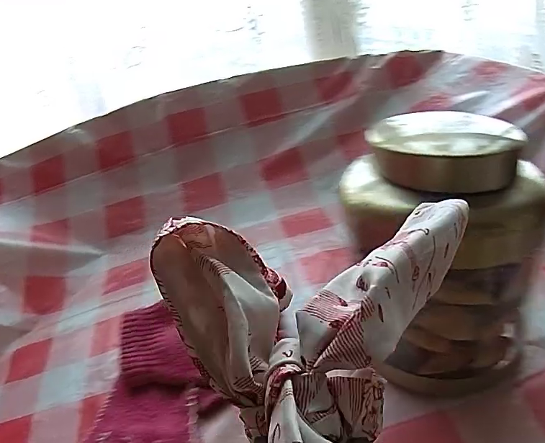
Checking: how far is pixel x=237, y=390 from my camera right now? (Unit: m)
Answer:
0.122 m
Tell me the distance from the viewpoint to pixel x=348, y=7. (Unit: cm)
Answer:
70.1 cm
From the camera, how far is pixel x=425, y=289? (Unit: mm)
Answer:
136 mm
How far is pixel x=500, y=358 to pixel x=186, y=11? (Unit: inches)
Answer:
25.9 in
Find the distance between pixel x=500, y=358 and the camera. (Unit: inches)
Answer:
10.5 in
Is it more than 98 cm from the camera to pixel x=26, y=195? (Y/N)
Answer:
N
